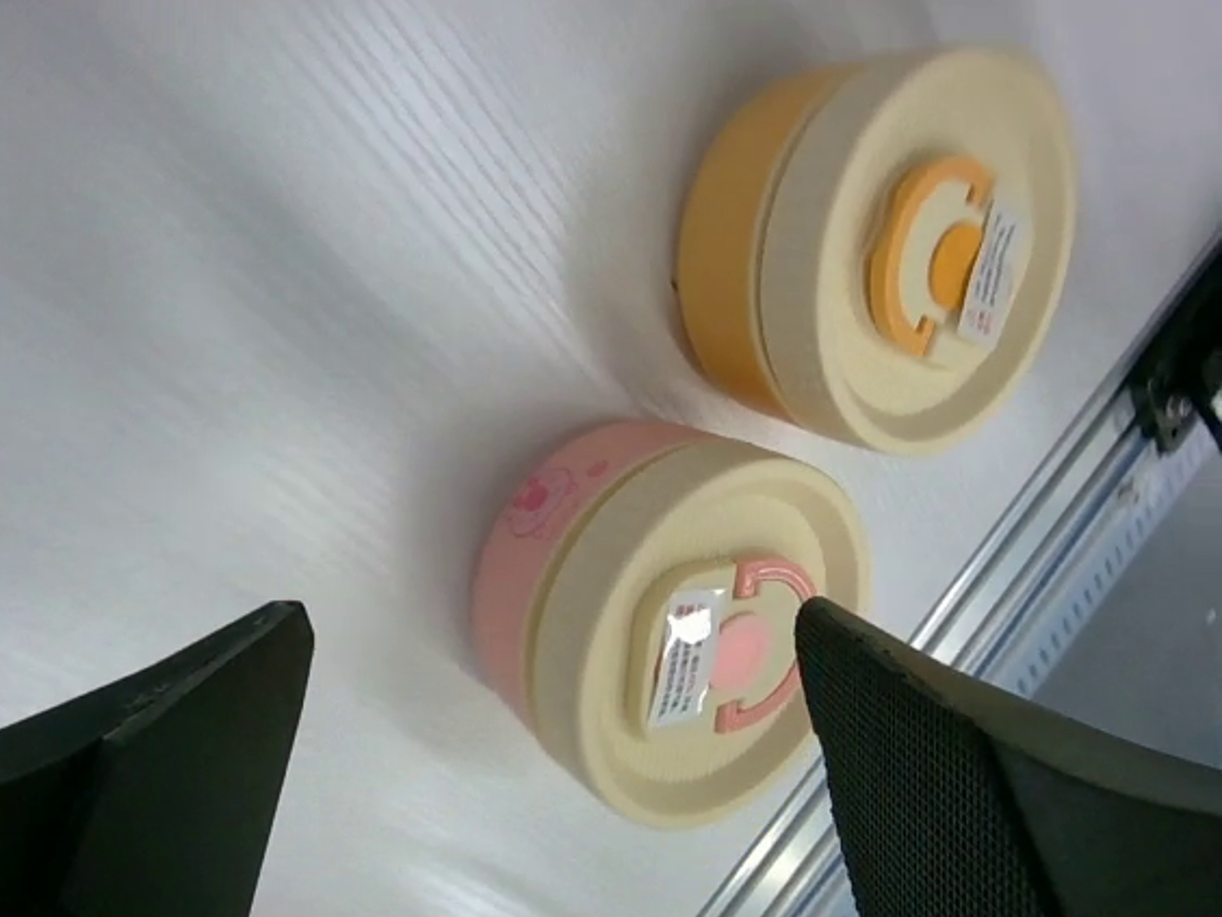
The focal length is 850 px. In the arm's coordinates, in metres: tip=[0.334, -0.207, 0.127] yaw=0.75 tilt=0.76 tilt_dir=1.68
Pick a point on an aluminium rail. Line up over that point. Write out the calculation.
Aluminium rail: pixel (1049, 556)
Spot straight below the gripper: (365, 489)
Offset right in the picture ≈ 0.372 m
Offset up in the picture ≈ -0.092 m
Picture right, in the arm's axes = (cos(yaw), sin(yaw)) = (cos(0.75), sin(0.75)) = (0.732, 0.682)
Picture up, in the arm's axes = (-sin(yaw), cos(yaw)) = (-0.682, 0.732)
Move = offset right · picture right + offset up · picture up = 0.372 · (0.732, 0.682) + (-0.092) · (-0.682, 0.732) = (0.335, 0.186) m
Goal = tip + move = (0.334, -0.207) + (0.335, 0.186) = (0.669, -0.021) m
Distance to move = √(0.335² + 0.186²) = 0.383 m
Already lined up (within 0.02 m)? 0.383 ≥ 0.02, so no
